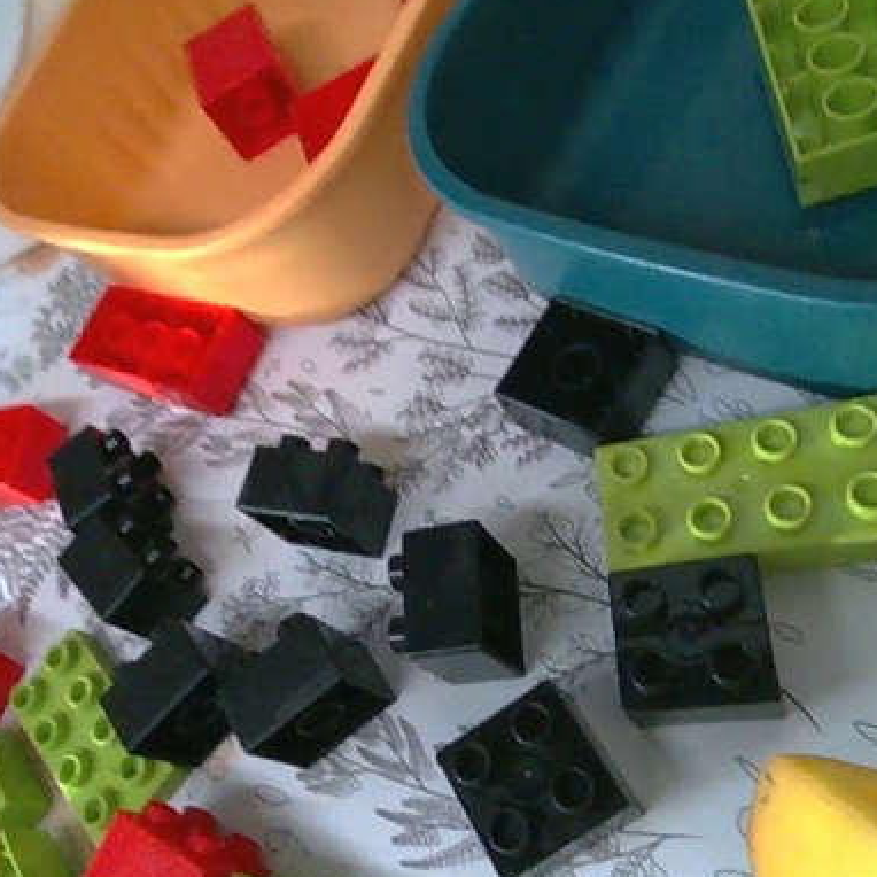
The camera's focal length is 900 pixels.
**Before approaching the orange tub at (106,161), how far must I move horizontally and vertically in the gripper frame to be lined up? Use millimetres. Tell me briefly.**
You'd move 98 millimetres left and 32 millimetres up.

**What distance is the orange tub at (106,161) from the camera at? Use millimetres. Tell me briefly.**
Approximately 350 millimetres.

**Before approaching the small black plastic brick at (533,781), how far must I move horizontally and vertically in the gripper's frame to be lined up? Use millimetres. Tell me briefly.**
Move the gripper 37 millimetres right and 71 millimetres down.

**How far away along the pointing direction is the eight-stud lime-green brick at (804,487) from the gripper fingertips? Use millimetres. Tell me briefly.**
101 millimetres.

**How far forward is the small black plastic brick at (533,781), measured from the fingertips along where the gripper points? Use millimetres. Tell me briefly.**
Roughly 76 millimetres.

